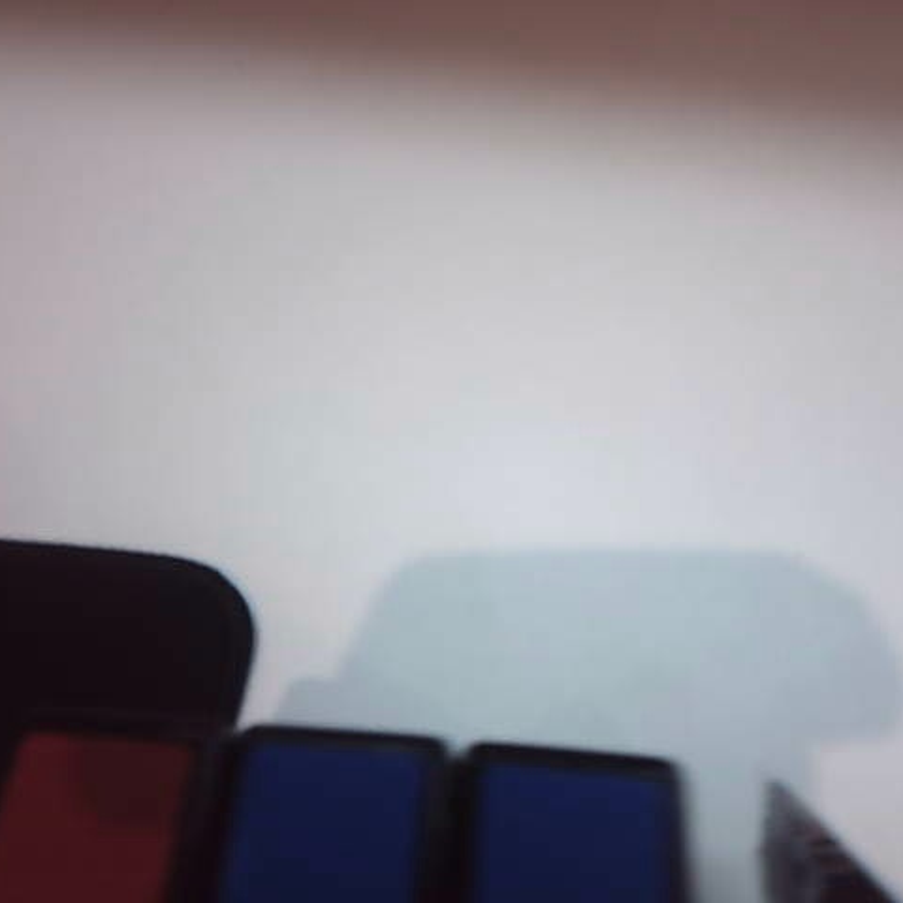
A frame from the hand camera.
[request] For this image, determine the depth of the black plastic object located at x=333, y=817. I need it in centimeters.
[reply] approximately 7.3 cm
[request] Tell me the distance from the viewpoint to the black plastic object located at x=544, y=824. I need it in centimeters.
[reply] approximately 7.3 cm
